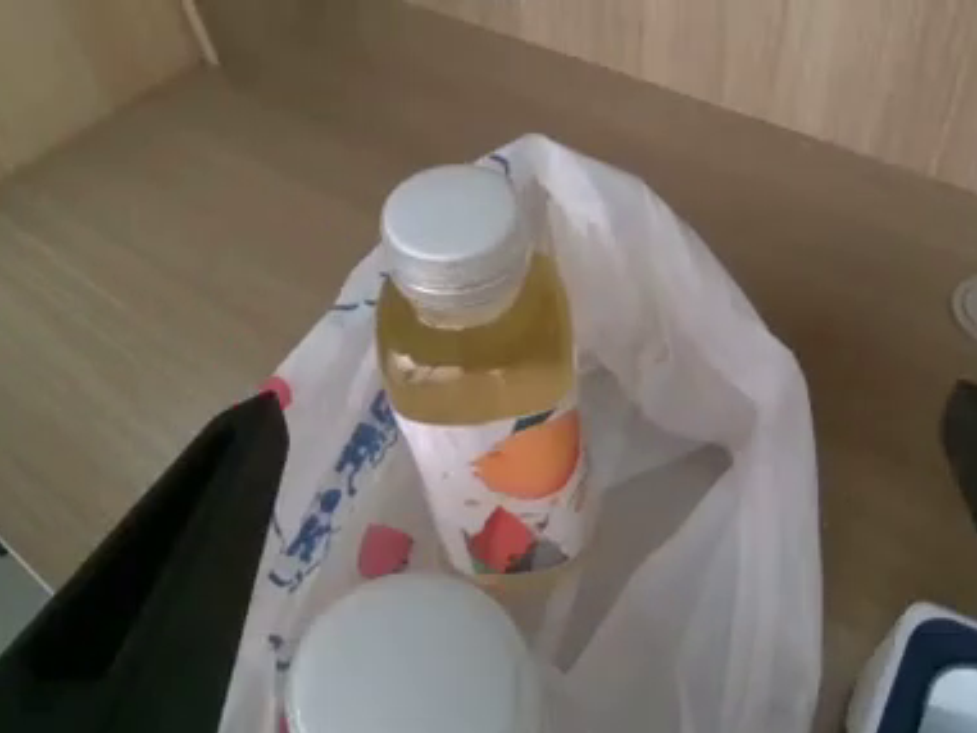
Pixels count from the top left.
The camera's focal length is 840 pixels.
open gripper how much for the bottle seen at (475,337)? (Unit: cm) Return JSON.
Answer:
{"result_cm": 6.0}
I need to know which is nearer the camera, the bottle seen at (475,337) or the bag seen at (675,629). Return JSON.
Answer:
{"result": "bottle"}
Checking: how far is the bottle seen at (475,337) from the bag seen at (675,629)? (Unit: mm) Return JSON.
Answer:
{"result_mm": 146}
